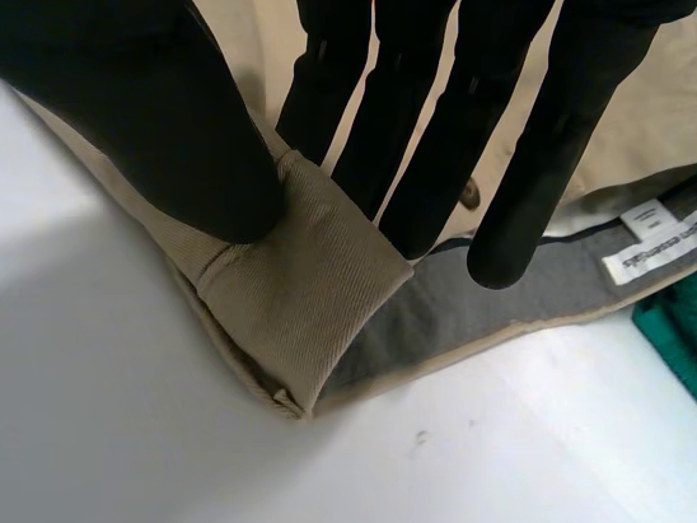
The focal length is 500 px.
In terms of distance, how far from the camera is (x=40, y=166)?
5.09 inches

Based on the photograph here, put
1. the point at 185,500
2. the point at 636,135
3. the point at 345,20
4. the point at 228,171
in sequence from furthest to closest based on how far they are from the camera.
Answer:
the point at 636,135, the point at 345,20, the point at 185,500, the point at 228,171

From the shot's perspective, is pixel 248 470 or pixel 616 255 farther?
pixel 616 255

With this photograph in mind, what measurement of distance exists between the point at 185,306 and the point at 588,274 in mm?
207

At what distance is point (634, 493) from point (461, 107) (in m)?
0.16

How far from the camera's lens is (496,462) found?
6.18 inches

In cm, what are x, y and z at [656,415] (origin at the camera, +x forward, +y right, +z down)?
(23.7, 14.7, 7.3)

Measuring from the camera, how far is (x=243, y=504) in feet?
0.35

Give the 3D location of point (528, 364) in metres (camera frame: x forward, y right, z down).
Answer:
(0.201, 0.072, 0.042)

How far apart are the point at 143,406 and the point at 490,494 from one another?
103 mm

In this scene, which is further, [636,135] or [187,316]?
[636,135]

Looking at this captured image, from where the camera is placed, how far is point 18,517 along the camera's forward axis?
3.28 inches

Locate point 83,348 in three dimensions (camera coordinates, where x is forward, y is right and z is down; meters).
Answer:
(0.107, -0.058, 0.019)

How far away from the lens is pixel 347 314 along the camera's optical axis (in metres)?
0.11

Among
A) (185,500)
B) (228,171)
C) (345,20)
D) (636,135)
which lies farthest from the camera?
(636,135)

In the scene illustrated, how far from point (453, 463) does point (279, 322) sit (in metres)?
0.07

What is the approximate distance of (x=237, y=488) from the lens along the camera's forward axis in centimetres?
10.7

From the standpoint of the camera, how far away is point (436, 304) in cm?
18.2

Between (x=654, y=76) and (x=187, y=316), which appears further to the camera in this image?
(x=654, y=76)

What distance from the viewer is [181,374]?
116 mm

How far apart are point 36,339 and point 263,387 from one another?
2.01 inches

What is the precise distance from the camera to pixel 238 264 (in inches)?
4.46

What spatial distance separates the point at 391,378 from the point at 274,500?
0.180ft
